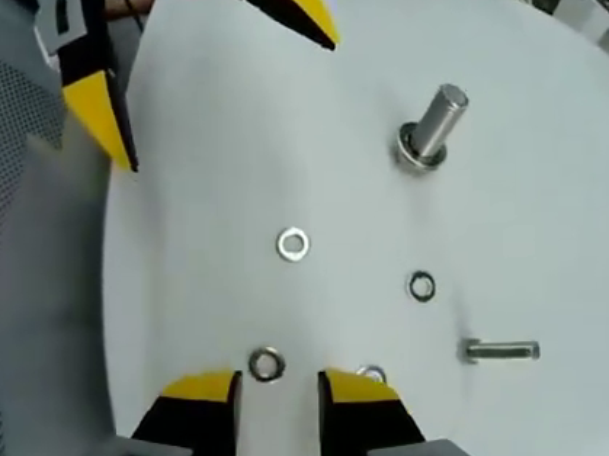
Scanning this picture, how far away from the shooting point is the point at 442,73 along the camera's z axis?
0.794ft

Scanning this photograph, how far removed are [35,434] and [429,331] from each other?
245 mm

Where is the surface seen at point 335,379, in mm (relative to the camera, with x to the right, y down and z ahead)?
(12, 51, 96)

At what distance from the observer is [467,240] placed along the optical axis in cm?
18.4

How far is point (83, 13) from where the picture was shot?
0.084m

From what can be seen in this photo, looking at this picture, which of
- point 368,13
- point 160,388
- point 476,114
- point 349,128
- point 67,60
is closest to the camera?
point 67,60

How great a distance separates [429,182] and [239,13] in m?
0.246

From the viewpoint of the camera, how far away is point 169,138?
195mm

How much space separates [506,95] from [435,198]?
176 millimetres

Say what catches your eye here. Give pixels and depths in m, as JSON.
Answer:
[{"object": "small bolt", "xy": [502, 352], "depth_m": 0.124}]

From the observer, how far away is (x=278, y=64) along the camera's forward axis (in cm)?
22.7

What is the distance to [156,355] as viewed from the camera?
0.146 metres

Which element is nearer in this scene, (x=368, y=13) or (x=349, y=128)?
(x=349, y=128)

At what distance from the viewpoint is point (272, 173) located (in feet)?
0.623

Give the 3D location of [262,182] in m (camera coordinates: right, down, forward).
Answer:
(-0.025, -0.028, 0.187)

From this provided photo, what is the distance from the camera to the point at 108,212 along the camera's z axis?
173 mm

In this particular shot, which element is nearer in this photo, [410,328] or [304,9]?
[304,9]

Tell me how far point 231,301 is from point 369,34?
26.8 cm
